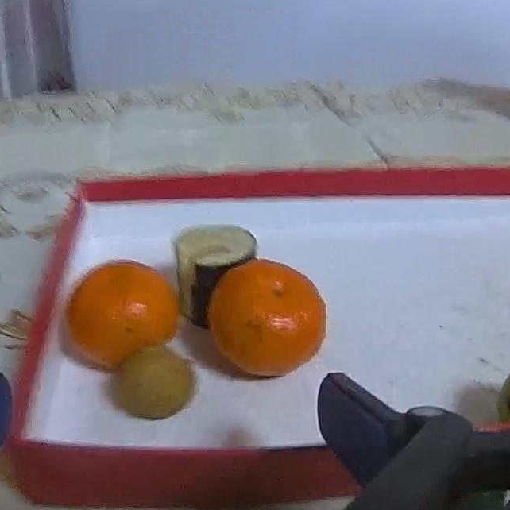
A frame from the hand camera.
Input: If someone looks at a mirrored copy of this photo, which side, left or right, should they search for the tray at 445,276?
Output: left
Input: Which side edge of the image is the small yellow-brown round fruit at 153,384 close to, left or right?
Output: left
